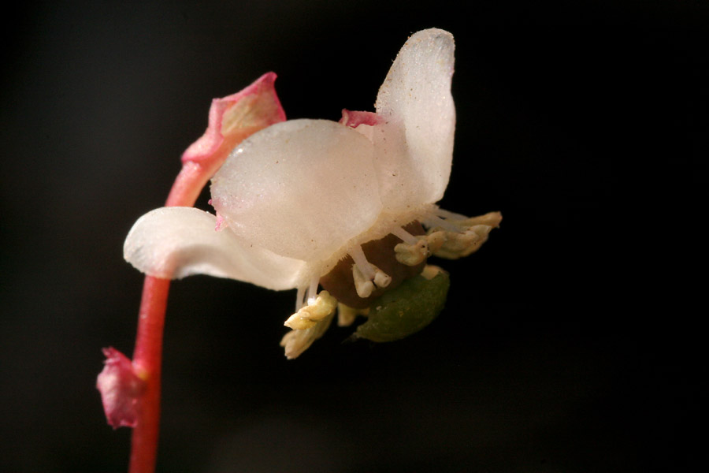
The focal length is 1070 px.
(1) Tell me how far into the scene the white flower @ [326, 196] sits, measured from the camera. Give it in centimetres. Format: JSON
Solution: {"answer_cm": 4.0}
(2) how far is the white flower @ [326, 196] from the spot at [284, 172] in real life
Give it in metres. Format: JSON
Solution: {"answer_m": 0.002}
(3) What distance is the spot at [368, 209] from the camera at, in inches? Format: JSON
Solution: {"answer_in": 1.6}
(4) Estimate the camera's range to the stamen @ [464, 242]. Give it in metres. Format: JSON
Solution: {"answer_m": 0.043}
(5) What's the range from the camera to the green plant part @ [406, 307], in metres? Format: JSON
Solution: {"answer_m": 0.042}
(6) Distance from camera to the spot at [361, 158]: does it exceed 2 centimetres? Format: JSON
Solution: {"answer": true}
